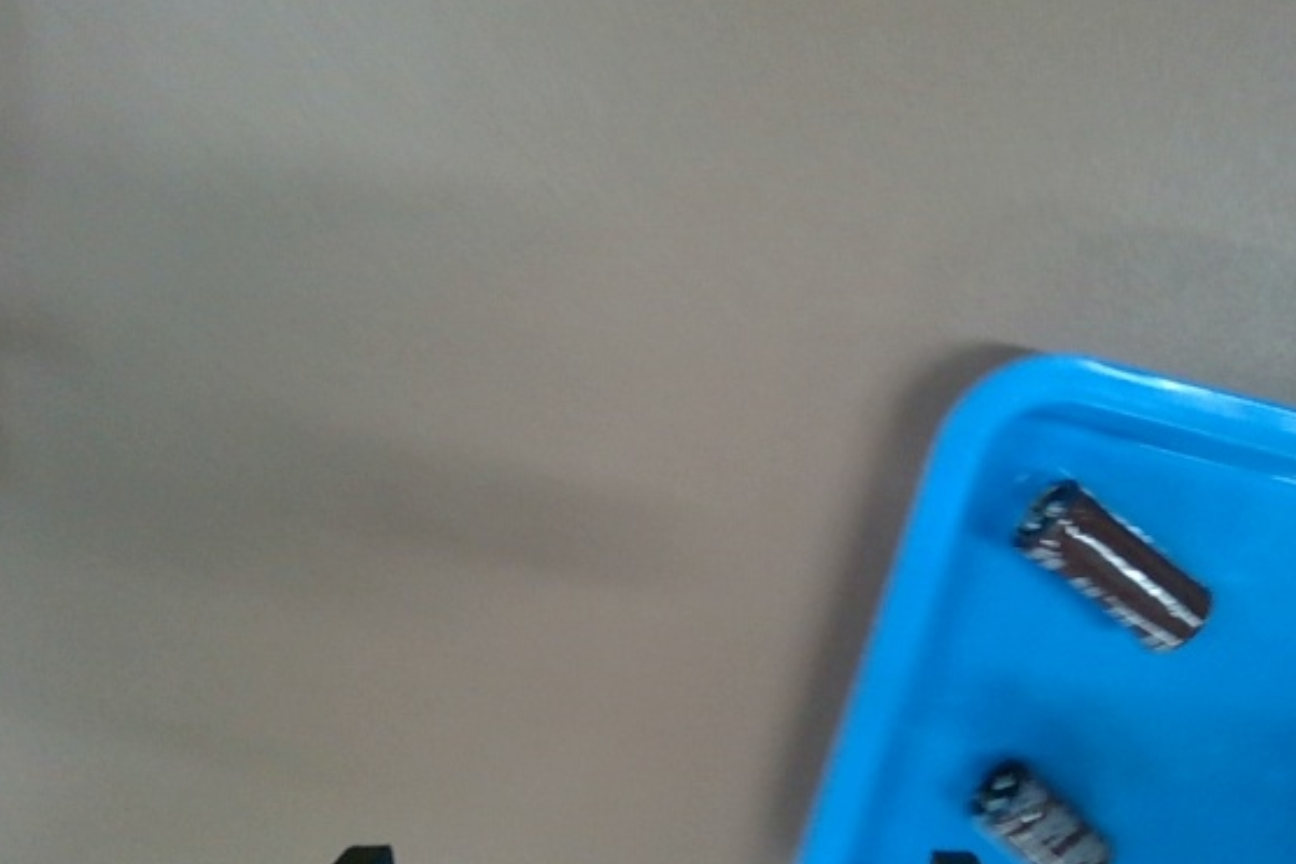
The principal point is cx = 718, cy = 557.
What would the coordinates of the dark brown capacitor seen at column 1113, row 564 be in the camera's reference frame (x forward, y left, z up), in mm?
(288, -126, -2)
